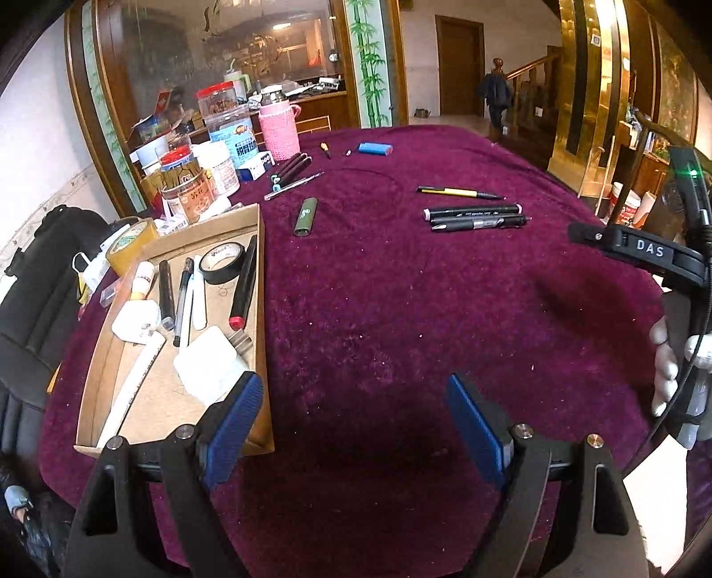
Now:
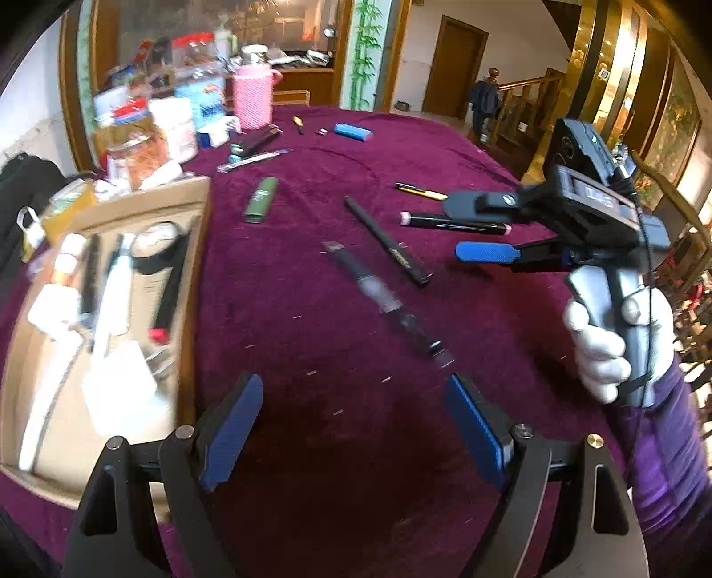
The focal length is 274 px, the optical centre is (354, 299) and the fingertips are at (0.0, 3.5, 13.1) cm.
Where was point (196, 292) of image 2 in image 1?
[263, 291]
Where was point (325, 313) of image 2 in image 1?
[366, 295]
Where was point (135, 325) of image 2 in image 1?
[213, 321]
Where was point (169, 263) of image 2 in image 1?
[237, 273]
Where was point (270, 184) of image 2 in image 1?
[310, 203]
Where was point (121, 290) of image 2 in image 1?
[196, 298]
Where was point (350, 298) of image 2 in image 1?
[386, 282]
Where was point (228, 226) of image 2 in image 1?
[281, 241]
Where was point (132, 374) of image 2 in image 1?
[217, 351]
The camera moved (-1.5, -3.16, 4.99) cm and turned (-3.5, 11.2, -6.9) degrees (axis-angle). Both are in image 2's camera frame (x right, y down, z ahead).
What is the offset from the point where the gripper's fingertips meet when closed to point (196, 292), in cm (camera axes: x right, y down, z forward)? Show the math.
Same point in image 1: (263, 291)
Lens distortion: large, but it has little effect on this depth
Corrected for the turn = (263, 291) rotated by (3.5, -11.2, 6.9) degrees = (201, 257)
Shift in y = 257 - 292 = -35 px
Pixels from centre = 257 - 299 = -42 px
Depth = (focal length × move down - pixels from centre × move ahead) / shift = (274 × (-3.16) - (-42) × 4.99) / (-35) = (-865.84 - (-209.58)) / (-35) = -656.26 / (-35) = 18.8 cm
Right of the camera ≈ -12.4 cm
Down from the camera ≈ -0.5 cm
Offset = (right, down, depth) - fingertips = (-12.4, -0.5, 18.8) - (0.0, 3.5, 13.1) = (-12.4, -4.0, 5.7) cm
If I closed now, would that point be between the fingertips? no
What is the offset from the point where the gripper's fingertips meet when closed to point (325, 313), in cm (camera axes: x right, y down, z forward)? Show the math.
Same point in image 1: (366, 295)
Lens distortion: small
Corrected for the turn = (366, 295) rotated by (3.5, -11.2, 6.9) degrees = (314, 276)
Shift in y = 276 - 313 = -37 px
Pixels from centre = 276 - 299 = -23 px
Depth = (focal length × move down - pixels from centre × move ahead) / shift = (274 × (-3.16) - (-23) × 4.99) / (-37) = (-865.84 - (-114.77)) / (-37) = -751.07 / (-37) = 20.3 cm
Right of the camera = (x - centre x) × depth / focal length = (325 - 354) × 20.3 / 274 = -2.1 cm
Down from the camera = (y - centre y) × depth / focal length = (313 - 299) × 20.3 / 274 = 1.0 cm
Offset = (right, down, depth) - fingertips = (-2.1, 1.0, 20.3) - (0.0, 3.5, 13.1) = (-2.1, -2.5, 7.2) cm
If I closed now, would that point be between the fingertips? no
